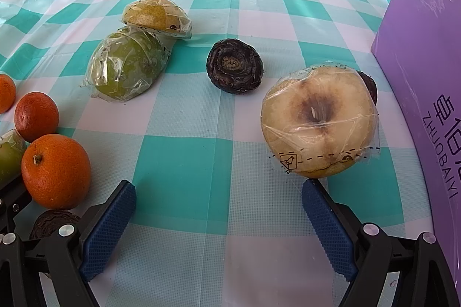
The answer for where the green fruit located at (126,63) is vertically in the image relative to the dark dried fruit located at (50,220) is up.
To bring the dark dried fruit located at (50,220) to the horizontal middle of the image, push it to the right.
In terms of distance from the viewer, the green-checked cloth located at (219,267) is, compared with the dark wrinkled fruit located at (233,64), closer.
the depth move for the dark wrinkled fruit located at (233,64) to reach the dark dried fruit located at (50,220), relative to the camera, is closer
